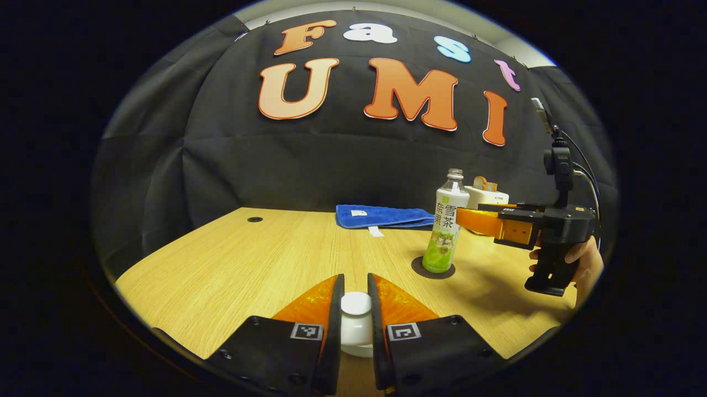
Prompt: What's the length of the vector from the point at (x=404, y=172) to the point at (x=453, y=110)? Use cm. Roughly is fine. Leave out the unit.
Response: 35

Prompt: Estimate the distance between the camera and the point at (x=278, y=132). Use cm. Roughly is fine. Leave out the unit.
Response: 58

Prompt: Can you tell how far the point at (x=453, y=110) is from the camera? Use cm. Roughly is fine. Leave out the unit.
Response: 50

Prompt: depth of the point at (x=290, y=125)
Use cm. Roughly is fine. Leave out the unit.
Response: 58

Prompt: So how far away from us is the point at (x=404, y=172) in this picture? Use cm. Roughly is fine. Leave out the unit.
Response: 62

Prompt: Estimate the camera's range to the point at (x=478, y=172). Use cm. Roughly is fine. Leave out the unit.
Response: 58

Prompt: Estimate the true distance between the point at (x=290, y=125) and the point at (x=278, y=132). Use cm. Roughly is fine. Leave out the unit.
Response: 5

